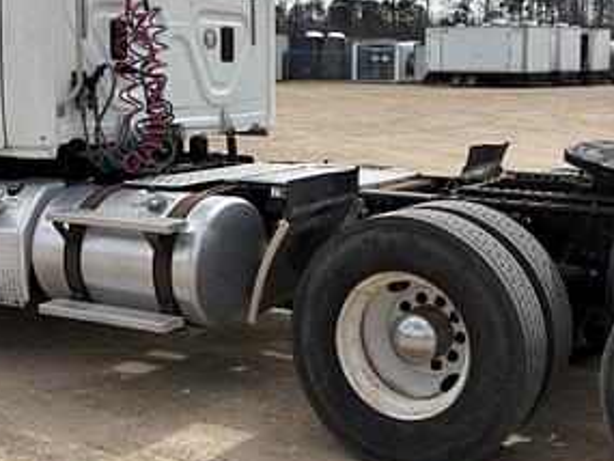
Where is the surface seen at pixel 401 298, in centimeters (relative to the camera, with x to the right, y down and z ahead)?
(40, 28, 463)

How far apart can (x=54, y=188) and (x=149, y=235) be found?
0.86 m

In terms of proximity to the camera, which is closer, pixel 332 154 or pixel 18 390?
pixel 18 390

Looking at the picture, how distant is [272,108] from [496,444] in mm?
3642

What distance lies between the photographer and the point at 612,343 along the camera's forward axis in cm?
405

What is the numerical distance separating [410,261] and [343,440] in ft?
2.83

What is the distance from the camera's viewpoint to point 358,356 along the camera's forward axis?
4.71m

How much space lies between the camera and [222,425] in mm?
5170

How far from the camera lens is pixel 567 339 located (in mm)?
4496

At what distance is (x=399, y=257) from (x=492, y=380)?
0.62 metres

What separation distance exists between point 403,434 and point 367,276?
66cm

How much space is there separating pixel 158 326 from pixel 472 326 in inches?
66.2

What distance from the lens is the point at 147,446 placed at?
491 centimetres

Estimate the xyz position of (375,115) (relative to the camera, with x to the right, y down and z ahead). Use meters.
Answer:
(1.87, -3.13, 29.35)

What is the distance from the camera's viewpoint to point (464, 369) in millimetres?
4450

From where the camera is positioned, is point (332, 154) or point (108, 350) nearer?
point (108, 350)

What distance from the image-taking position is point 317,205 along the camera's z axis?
537 cm

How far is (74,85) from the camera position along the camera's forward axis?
582 cm

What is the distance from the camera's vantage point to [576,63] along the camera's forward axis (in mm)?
48700

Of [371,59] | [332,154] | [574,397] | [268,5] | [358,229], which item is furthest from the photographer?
[371,59]

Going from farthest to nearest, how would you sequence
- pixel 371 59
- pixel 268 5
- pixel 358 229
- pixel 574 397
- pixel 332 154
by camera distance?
pixel 371 59 > pixel 332 154 > pixel 268 5 > pixel 574 397 > pixel 358 229

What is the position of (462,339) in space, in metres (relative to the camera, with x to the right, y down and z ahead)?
(0.64, 0.44, 4.48)

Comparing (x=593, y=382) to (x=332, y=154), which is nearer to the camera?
(x=593, y=382)
